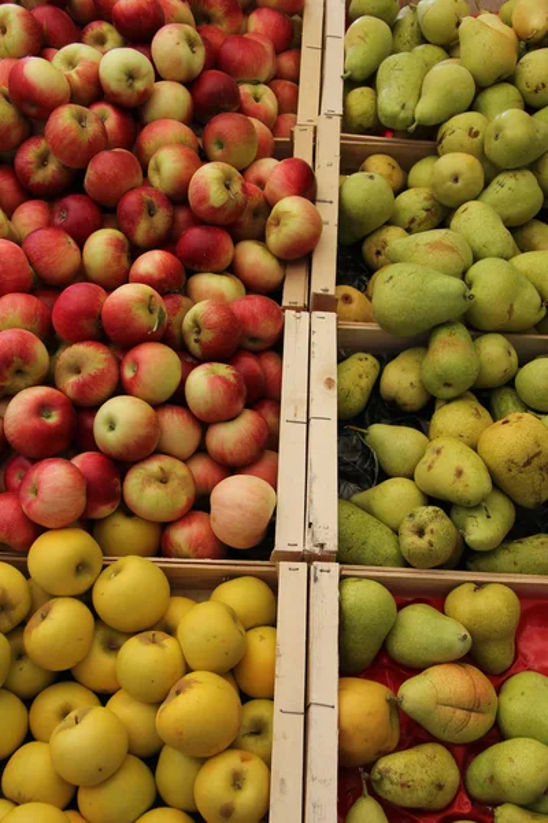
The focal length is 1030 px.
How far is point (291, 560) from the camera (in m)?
1.020
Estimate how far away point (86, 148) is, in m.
1.183
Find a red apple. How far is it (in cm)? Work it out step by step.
Position in the image: (54, 493)
Edge pixels: (51, 527), (55, 457)
Apparent size = √((55 − 51)² + (527 − 457)²) = 70 px
True size ≈ 6.8 cm
Depth = focal length × true size ÷ apparent size = 1030 × 6.8 ÷ 70 = 100.1 cm
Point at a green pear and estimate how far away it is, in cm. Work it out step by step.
Position in the image: (417, 299)
Edge pixels: (373, 301), (469, 296)
Apparent size = √((469 − 373)² + (301 − 296)²) = 96 px
True size ≈ 10.5 cm
Depth = focal length × true size ÷ apparent size = 1030 × 10.5 ÷ 96 = 112.7 cm
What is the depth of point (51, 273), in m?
1.155
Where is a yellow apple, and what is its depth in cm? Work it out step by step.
Position in the image: (88, 745)
Edge pixels: (62, 777), (115, 715)
Apparent size = √((115 − 62)² + (777 − 715)²) = 82 px
True size ≈ 7.0 cm
Depth = focal length × true size ÷ apparent size = 1030 × 7.0 ÷ 82 = 87.9 cm
